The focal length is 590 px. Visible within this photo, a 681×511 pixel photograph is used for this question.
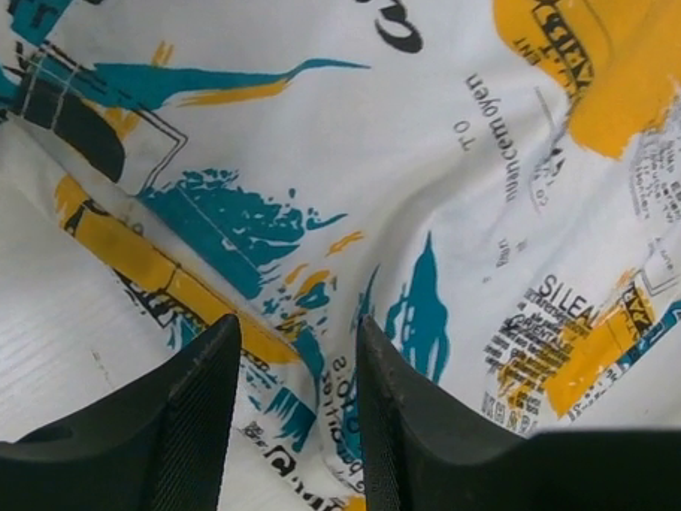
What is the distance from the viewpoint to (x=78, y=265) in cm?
16.2

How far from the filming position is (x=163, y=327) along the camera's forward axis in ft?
0.589

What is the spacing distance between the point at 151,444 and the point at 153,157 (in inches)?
3.81

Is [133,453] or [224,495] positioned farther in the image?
[224,495]

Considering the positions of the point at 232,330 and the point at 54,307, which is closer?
the point at 232,330

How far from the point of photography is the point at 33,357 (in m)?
0.166

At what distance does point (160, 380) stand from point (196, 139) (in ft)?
0.250

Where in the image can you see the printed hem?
[318,342]

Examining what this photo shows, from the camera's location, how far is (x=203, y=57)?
0.146 metres

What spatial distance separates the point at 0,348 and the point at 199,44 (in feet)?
0.330

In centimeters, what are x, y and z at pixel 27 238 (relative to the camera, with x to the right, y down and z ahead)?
(-8.3, -0.5, 15.2)

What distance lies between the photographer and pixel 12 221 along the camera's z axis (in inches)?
5.86

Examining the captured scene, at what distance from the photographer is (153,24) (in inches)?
5.45

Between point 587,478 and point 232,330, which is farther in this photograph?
point 232,330

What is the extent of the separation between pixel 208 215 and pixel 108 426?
92 millimetres

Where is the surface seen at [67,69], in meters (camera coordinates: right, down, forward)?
(-0.064, -0.044, 0.135)

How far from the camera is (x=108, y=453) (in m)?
0.063

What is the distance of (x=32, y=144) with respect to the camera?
140 mm
